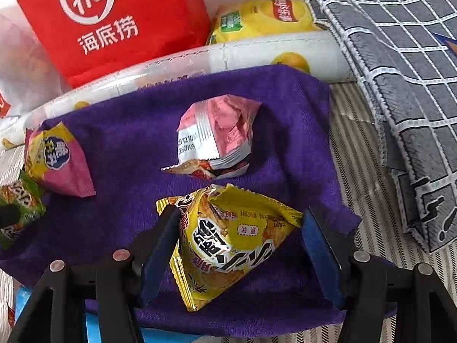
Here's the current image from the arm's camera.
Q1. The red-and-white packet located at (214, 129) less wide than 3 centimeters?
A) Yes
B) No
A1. B

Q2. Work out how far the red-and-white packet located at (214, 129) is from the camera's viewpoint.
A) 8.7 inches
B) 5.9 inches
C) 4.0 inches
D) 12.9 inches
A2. B

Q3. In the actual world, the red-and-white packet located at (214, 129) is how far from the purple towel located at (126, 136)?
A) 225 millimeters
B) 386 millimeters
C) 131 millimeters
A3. C

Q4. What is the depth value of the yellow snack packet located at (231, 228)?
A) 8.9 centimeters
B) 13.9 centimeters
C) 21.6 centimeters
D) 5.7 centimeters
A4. A

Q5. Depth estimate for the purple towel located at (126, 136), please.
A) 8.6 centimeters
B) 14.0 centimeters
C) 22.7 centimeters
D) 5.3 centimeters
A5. C

